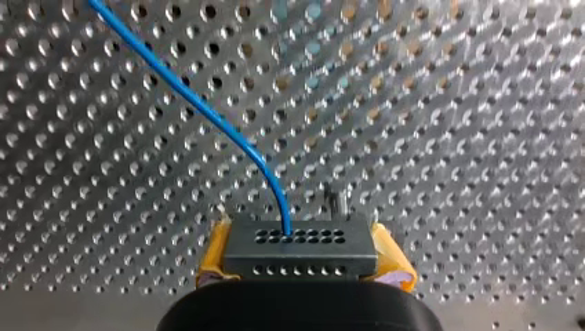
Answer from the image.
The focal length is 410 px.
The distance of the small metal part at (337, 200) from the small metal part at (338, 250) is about 7.5 inches.
